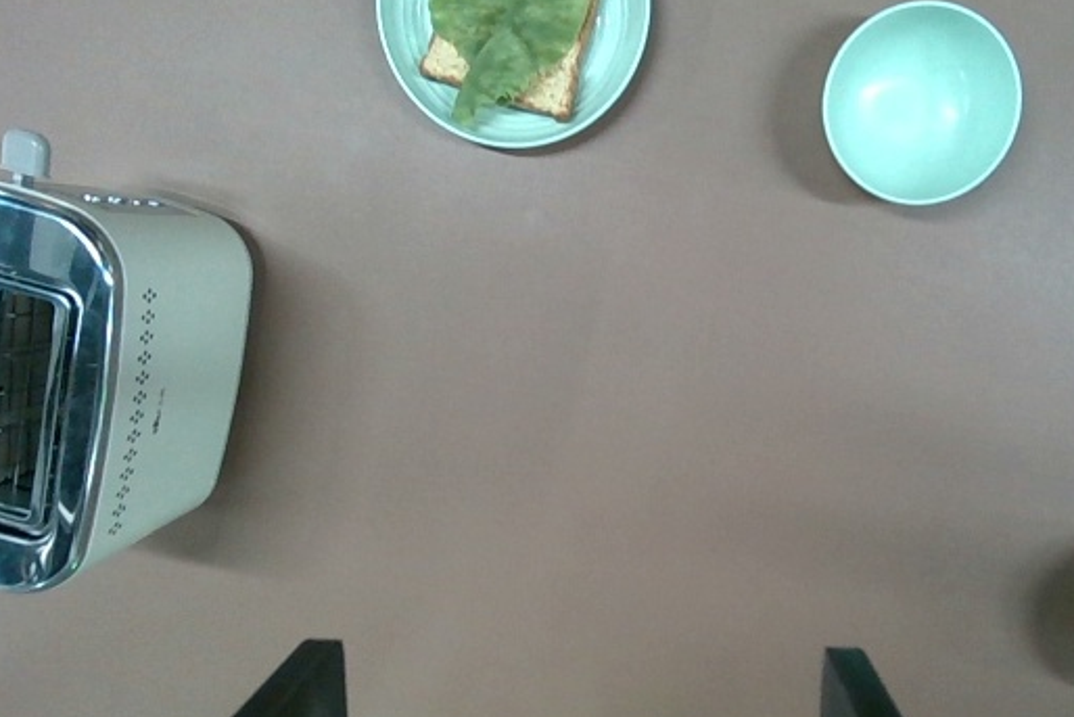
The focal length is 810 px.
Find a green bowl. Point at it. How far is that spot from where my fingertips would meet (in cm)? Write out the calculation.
Where the fingertips would meet: at (584, 691), depth: about 16.4 cm
Green bowl: at (924, 93), depth: about 58.7 cm
Forward = object depth - fingertip depth = 58.7 - 16.4 = 42.3 cm
Right of the fingertips: about 22.1 cm
Down from the fingertips: about -27.5 cm
Straight-line distance = sqrt(forward^2 + right^2 + down^2) = sqrt(42.3^2 + 22.1^2 + (-27.5)^2) = 55.1 cm
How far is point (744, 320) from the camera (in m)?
0.637
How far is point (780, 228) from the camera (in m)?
0.623
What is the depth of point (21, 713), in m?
0.720
